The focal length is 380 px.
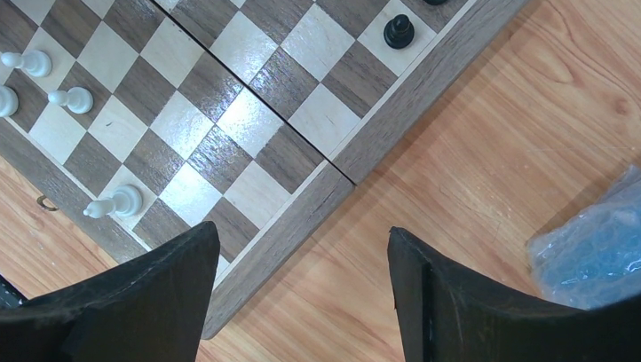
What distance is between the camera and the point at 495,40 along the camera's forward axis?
220 millimetres

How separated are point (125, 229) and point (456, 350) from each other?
225 millimetres

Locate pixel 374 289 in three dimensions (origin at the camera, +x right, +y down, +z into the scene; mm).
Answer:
(35, 72, 250)

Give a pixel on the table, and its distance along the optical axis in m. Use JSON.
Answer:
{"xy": [494, 136], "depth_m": 0.227}

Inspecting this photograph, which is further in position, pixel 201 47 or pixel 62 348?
pixel 201 47

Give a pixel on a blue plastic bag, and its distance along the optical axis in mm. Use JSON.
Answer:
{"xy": [628, 224], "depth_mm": 190}

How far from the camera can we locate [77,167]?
0.786 feet

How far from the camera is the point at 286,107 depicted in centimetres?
21.6

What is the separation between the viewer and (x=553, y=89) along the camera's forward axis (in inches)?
8.66

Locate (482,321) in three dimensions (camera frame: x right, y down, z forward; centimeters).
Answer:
(2.7, 2.3, 6.3)

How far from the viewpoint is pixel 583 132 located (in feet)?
0.724

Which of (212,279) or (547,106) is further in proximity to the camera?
(547,106)

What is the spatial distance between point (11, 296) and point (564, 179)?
400mm

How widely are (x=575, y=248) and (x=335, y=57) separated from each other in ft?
0.547

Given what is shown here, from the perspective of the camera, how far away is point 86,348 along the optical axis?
0.065 metres

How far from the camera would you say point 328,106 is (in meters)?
0.213

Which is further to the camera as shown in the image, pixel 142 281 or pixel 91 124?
pixel 91 124

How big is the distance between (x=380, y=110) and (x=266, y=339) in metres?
0.175

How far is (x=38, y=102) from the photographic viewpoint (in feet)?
0.778
